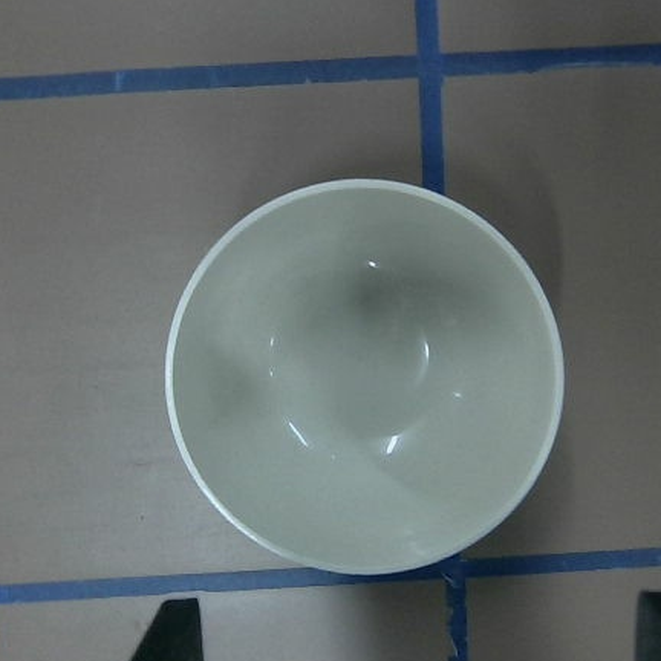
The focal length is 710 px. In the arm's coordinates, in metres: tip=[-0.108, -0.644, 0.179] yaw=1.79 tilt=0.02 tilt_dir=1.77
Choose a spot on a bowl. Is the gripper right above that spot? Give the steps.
Bowl: at (364, 377)
Going straight down, the gripper lands at: (381, 432)
Error right in the image: about -0.007 m
Error up in the image: about 0.027 m
Image right, in the arm's axes = (cos(yaw), sin(yaw)) = (cos(1.79), sin(1.79)) = (-0.217, 0.976)
Image up, in the arm's axes = (-sin(yaw), cos(yaw)) = (-0.976, -0.217)
Move = error right * image right + error up * image up = -0.007 * (-0.217, 0.976) + 0.027 * (-0.976, -0.217) = (-0.025, -0.013) m
Target = tip + move = (-0.108, -0.644) + (-0.025, -0.013) = (-0.133, -0.657) m
Length of the move = sqrt((-0.025)^2 + (-0.013)^2) = 0.028 m
Lined up (within 0.02 m)? 0.028 >= 0.02, so no
